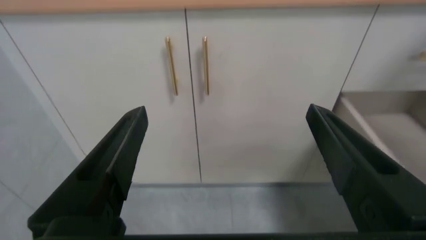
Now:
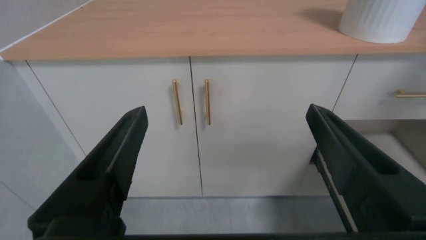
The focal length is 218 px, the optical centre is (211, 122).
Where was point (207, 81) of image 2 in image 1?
[205, 39]
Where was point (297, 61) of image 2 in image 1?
[308, 14]
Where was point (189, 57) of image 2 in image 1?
[184, 8]
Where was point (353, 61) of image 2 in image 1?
[373, 14]
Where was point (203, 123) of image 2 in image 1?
[201, 94]
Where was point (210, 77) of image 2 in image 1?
[207, 35]
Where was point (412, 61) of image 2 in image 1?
out of view
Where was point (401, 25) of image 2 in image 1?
out of view
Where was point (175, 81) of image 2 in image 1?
[168, 40]
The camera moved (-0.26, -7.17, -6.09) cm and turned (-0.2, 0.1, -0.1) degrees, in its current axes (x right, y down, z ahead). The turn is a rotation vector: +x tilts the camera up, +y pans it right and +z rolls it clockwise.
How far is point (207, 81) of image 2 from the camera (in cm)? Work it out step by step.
Same point in image 1: (205, 39)
Lens distortion: small
Corrected for the turn = (205, 39) rotated by (0.2, -0.1, 0.1) degrees = (205, 38)
Shift in y = 38 − 81 = -43 px
Pixels from centre = 38 − 122 = -84 px
Depth = (focal length × move down − pixels from centre × move ahead) ÷ shift = (218 × (-7.17) − (-84) × (-6.09)) ÷ (-43) = (-1563.06 − 511.56) ÷ (-43) = -2074.62 ÷ (-43) = 48.2 cm
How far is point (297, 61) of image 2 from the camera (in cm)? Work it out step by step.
Same point in image 1: (308, 14)
Lens distortion: small
Corrected for the turn = (308, 14) rotated by (0.2, -0.1, 0.1) degrees = (308, 13)
Shift in y = 13 − 61 = -48 px
Pixels from centre = 13 − 122 = -109 px
Depth = (focal length × move down − pixels from centre × move ahead) ÷ shift = (218 × (-7.17) − (-109) × (-6.09)) ÷ (-48) = (-1563.06 − 663.81) ÷ (-48) = -2226.87 ÷ (-48) = 46.4 cm
